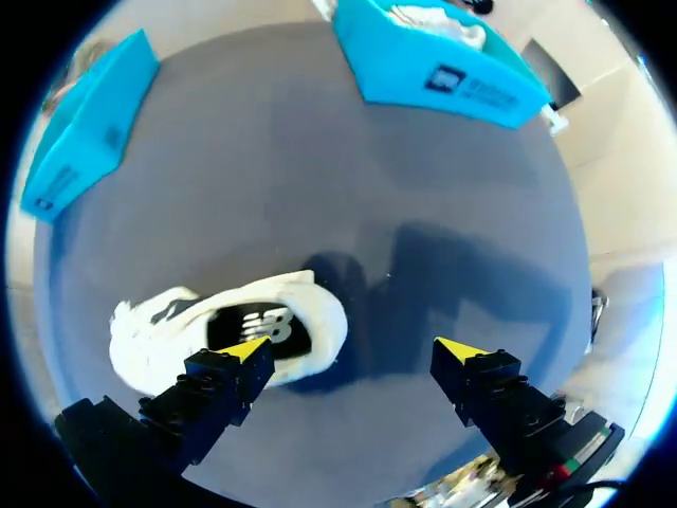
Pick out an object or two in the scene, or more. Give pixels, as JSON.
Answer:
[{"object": "shoe", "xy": [222, 328]}]

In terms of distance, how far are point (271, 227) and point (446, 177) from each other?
23.8 cm

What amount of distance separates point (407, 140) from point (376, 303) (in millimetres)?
221

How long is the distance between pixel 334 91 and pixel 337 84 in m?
0.021

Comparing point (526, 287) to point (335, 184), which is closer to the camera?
point (335, 184)

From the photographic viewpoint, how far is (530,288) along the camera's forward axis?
0.979 feet

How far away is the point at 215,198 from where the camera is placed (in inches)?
8.38

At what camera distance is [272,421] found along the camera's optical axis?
201 mm

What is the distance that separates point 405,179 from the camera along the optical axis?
262 millimetres

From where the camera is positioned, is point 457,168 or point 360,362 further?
point 457,168

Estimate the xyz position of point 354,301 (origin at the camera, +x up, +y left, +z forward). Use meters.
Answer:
(-0.044, -0.001, 0.236)

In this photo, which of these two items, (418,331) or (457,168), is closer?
(418,331)

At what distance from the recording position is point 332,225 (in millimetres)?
238

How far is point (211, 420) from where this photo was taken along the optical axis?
46 mm

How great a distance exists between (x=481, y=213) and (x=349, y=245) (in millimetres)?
206

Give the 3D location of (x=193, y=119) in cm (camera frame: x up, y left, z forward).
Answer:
(20.4, 23.2, 21.0)

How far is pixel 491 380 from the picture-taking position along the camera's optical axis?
6.1 cm

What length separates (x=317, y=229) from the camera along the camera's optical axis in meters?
0.234
